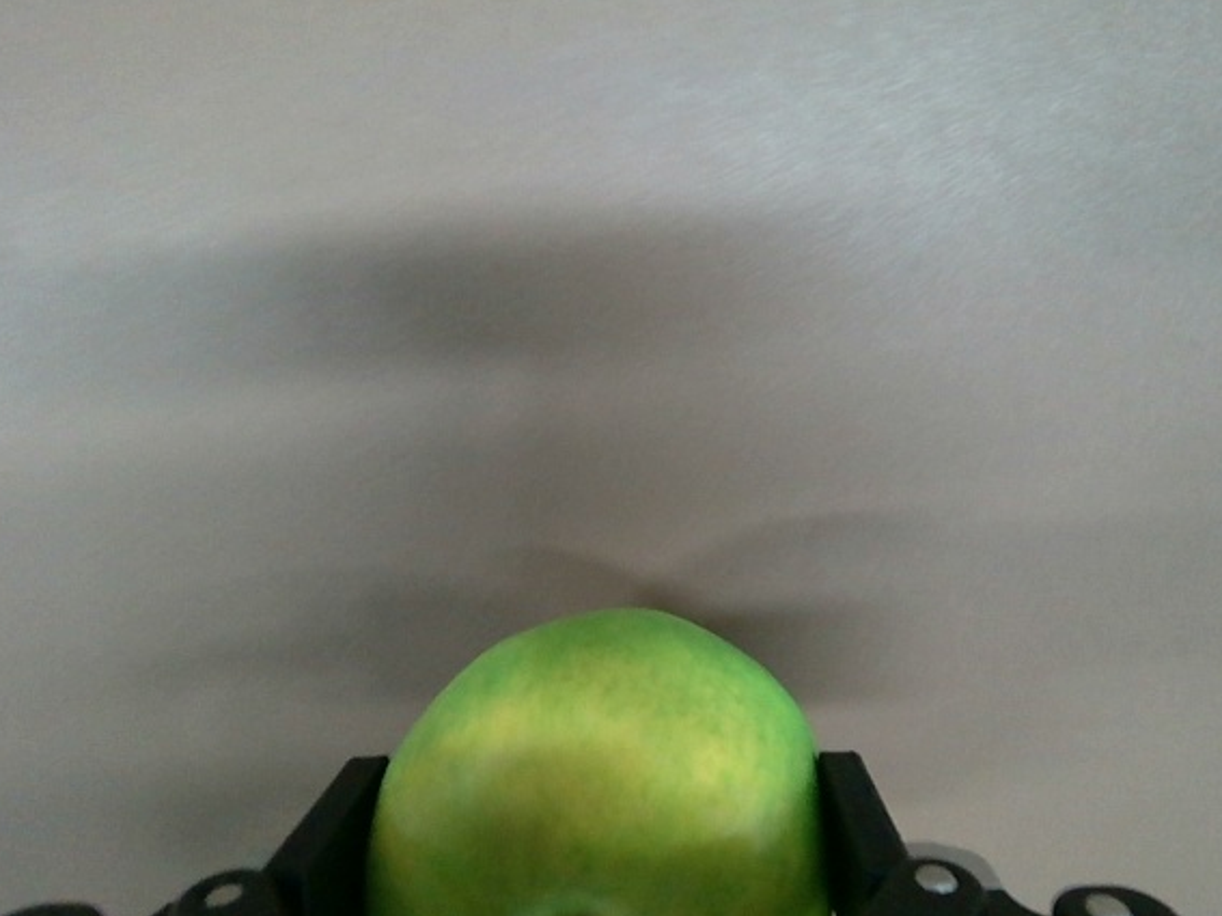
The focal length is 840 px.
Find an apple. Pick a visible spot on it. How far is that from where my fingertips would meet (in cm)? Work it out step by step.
Where the fingertips would meet: at (605, 779), depth ~ 16.4 cm
Apple: at (595, 822), depth ~ 11.9 cm
Ahead = object depth - fingertip depth = 11.9 - 16.4 = -4.5 cm
Right of the fingertips ~ 0.2 cm
Down from the fingertips ~ -1.0 cm
Straight-line distance = sqrt(ahead**2 + right**2 + down**2) = sqrt((-4.5)**2 + 0.2**2 + (-1.0)**2) = 4.6 cm
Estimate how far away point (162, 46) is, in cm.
17.3
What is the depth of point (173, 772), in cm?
22.6
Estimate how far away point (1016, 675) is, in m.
0.21
